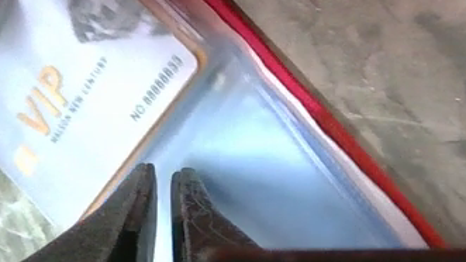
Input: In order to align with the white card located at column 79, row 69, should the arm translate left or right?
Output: From the hand's current position, the white card located at column 79, row 69 is to the left.
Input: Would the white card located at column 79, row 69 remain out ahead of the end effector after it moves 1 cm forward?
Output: Yes.
